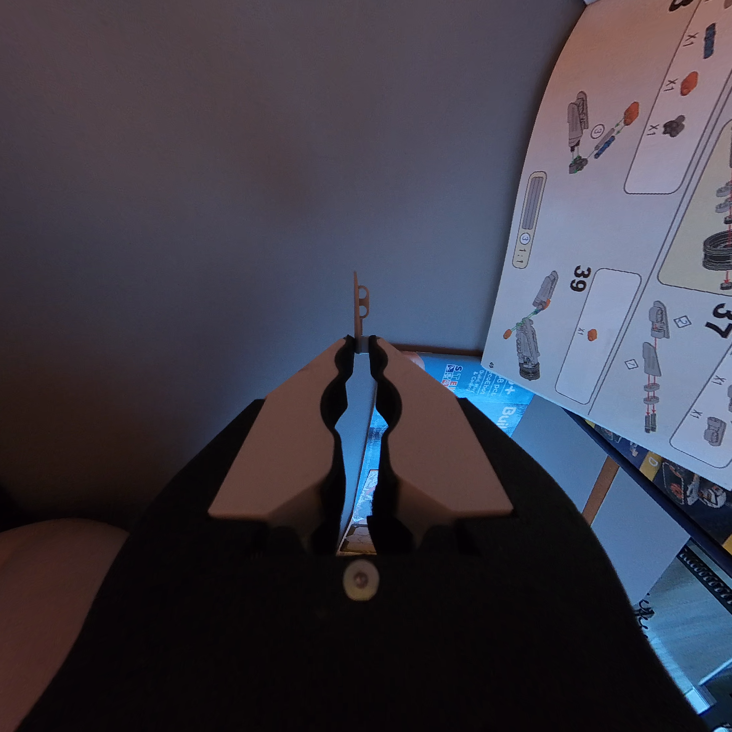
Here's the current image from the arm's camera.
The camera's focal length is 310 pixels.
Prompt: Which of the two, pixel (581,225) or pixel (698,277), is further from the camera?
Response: Pixel (581,225)

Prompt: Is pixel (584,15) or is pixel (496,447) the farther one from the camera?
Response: Pixel (584,15)

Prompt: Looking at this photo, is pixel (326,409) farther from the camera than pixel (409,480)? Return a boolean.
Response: True

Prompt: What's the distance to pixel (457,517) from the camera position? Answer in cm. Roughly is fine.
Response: 6 centimetres

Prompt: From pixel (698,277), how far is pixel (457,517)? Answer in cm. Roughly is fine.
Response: 14 centimetres

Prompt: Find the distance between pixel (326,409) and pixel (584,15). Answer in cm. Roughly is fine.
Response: 20 centimetres

